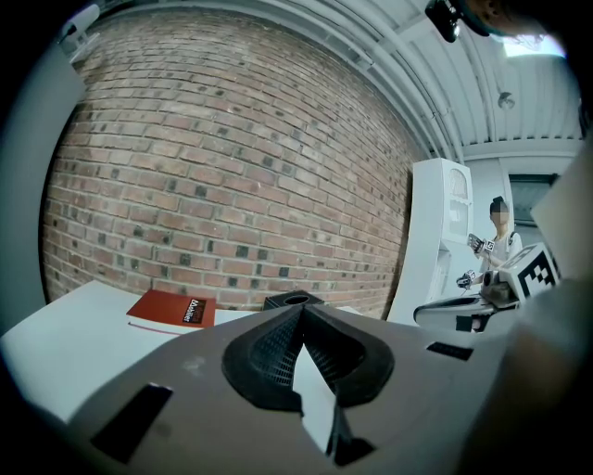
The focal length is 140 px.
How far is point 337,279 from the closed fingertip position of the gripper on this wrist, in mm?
635

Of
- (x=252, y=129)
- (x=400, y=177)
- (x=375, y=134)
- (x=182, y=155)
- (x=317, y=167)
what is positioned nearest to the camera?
(x=182, y=155)

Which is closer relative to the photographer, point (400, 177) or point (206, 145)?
point (206, 145)

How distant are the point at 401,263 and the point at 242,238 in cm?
122.7

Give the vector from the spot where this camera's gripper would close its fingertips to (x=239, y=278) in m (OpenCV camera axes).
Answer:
(-0.224, 0.098, 0.365)

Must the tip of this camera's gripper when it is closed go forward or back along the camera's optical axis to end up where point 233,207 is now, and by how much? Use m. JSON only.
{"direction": "forward", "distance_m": 0.337}

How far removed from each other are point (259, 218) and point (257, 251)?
122 mm

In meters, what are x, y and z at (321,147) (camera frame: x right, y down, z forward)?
(0.102, -0.417, 0.576)

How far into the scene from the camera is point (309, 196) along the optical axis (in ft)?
1.888

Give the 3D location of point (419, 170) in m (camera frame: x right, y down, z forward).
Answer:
(0.992, -0.554, 0.875)

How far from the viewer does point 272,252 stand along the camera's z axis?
52.5 centimetres

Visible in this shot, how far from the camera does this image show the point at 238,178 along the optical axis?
1.448ft

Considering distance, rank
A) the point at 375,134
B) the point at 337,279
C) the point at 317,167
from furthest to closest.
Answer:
the point at 375,134 > the point at 337,279 > the point at 317,167

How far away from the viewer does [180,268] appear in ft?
1.240

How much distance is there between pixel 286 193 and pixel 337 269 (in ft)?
1.450

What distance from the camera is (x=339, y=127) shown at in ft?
2.022

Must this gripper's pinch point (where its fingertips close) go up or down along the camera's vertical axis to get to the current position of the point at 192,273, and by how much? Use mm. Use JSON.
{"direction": "down", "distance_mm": 68}

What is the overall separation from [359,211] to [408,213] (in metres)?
0.685

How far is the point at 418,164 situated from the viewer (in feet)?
2.898

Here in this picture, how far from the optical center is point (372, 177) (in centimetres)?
75.3

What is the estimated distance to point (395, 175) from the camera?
2.897 ft

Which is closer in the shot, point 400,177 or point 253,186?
point 253,186

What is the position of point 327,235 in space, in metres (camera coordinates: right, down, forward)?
(0.132, -0.010, 0.635)

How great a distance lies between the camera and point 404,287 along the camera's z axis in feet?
2.822

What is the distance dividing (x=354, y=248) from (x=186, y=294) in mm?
781

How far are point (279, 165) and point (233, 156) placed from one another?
17.1cm

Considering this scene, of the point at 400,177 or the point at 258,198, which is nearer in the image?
the point at 258,198
